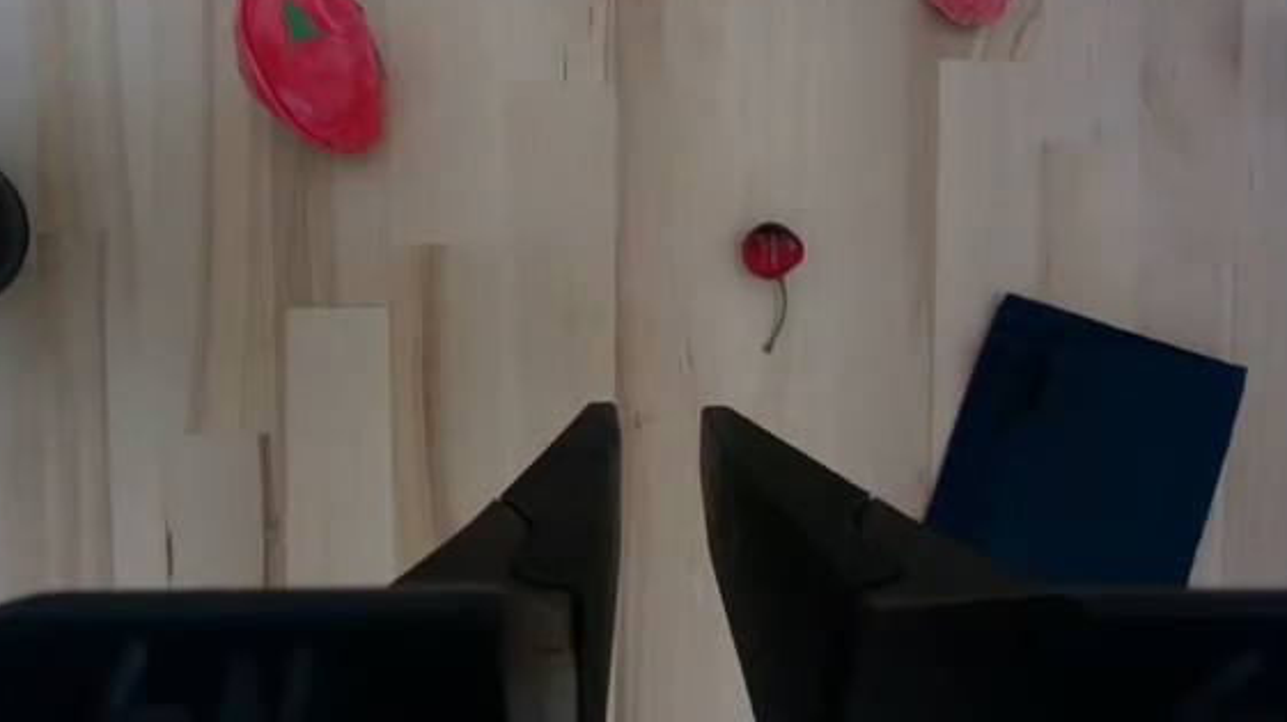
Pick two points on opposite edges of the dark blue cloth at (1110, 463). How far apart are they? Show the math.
Real span ≈ 11.6 cm
Endpoints: (960, 416), (1212, 495)
Span in the image = √((1212 − 960)² + (495 − 416)²) = 264 px
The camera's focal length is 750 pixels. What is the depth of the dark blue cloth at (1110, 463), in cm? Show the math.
Depth = focal length × real span / span in the image = 750 × 11.6 / 264 = 33.0 cm
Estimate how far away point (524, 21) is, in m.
0.30
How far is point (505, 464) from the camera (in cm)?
31.1
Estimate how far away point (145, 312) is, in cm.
29.7
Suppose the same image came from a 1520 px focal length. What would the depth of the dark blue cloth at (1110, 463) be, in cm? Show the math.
Depth = focal length × real span / span in the image = 1520 × 11.6 / 264 = 66.8 cm
